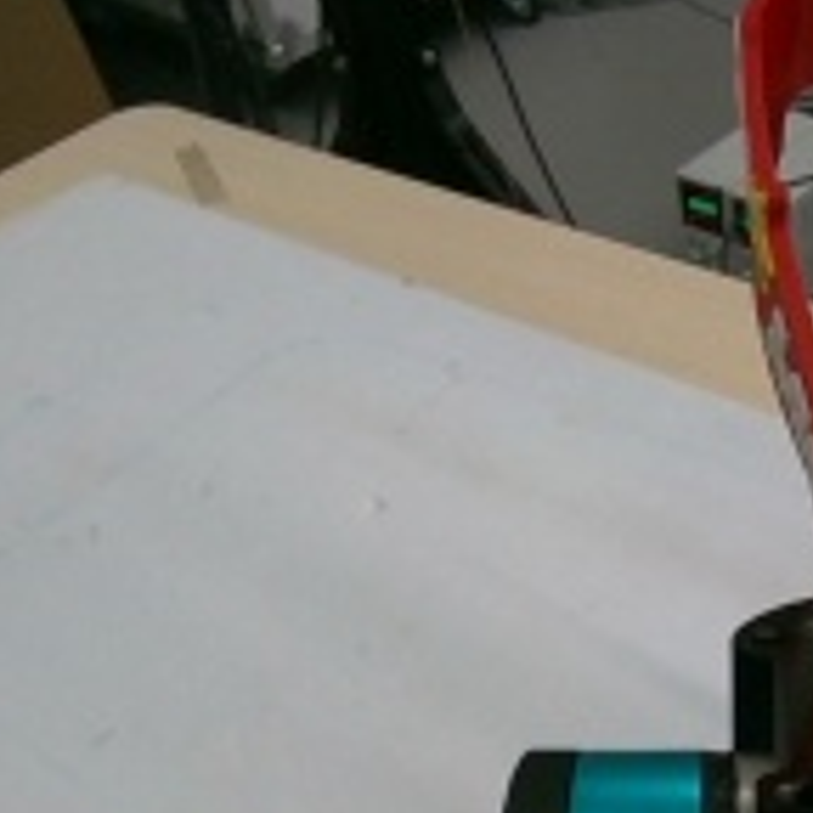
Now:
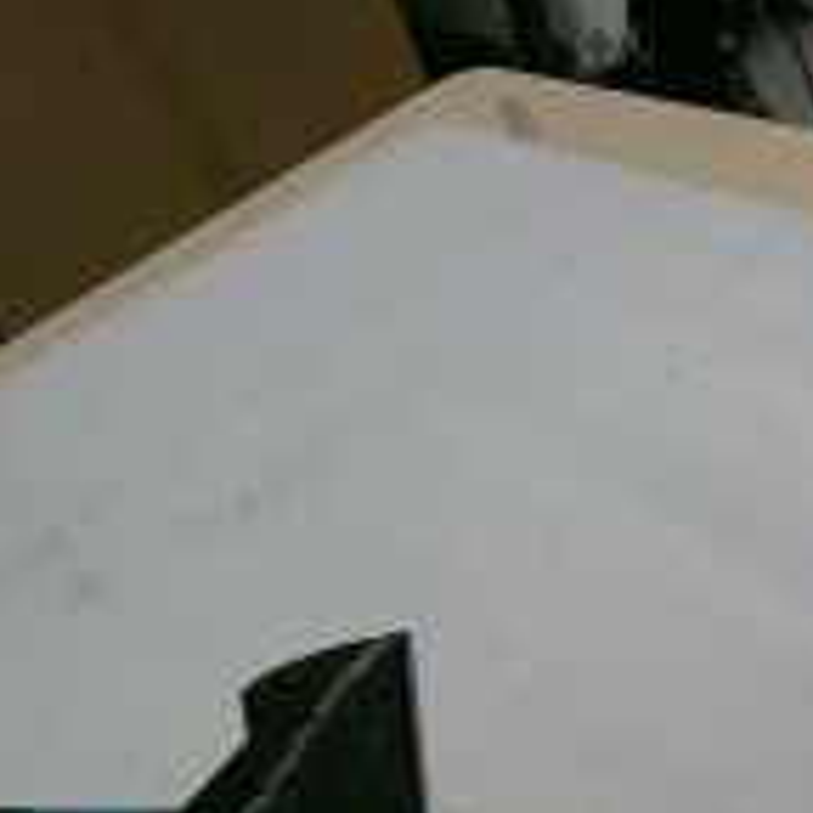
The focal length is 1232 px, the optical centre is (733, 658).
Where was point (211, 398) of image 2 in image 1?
out of view
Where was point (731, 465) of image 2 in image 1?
[450, 617]
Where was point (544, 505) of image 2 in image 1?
[246, 660]
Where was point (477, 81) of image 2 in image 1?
[154, 120]
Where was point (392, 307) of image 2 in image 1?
[59, 405]
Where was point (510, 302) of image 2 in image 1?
[199, 406]
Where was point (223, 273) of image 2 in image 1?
out of view
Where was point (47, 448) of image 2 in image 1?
out of view
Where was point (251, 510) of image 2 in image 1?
out of view
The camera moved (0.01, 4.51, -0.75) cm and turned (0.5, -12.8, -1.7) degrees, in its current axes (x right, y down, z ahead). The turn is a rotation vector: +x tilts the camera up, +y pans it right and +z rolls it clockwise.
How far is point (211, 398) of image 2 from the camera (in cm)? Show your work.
Match in image 1: out of view, so can't triangulate
Estimated depth ~ 45.4 cm
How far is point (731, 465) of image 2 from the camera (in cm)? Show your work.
Match in image 1: (450, 617)
Lens distortion: small
With the camera's turn undone = (450, 617) rotated by (-0.5, 12.8, 1.7) degrees = (731, 625)
Disparity in y = 625 - 465 = 160 px
Pixels from centre = 625 - 658 = -33 px
Depth = (focal length * move down - pixels from centre * move ahead) / disparity = (1232 * 4.51 - (-33) * (-0.75)) / 160 = (5556.32 - 24.75) / 160 = 5531.57 / 160 = 34.6 cm
